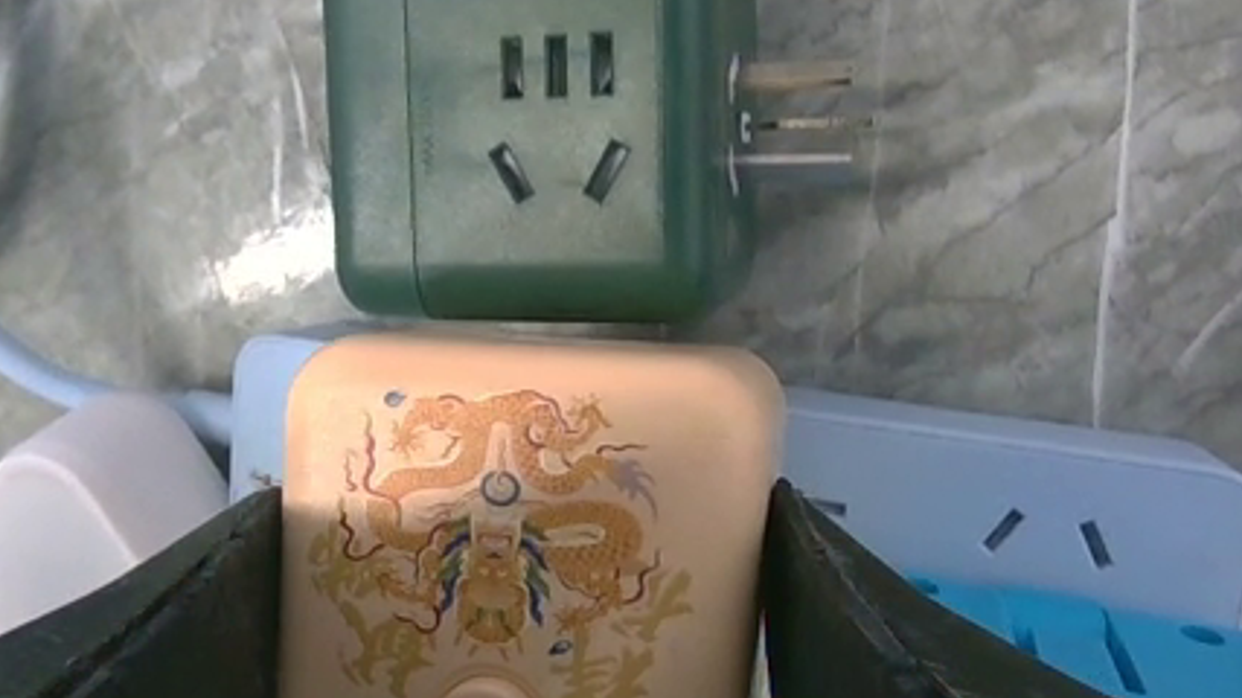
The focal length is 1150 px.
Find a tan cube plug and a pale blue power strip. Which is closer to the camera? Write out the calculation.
Tan cube plug: pixel (527, 516), depth ≈ 12.8 cm
Pale blue power strip: pixel (1103, 551), depth ≈ 17.7 cm
Depths: 12.8 < 17.7
Closer: tan cube plug
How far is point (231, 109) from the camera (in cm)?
23.4
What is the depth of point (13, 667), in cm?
9.0
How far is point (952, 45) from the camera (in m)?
0.194
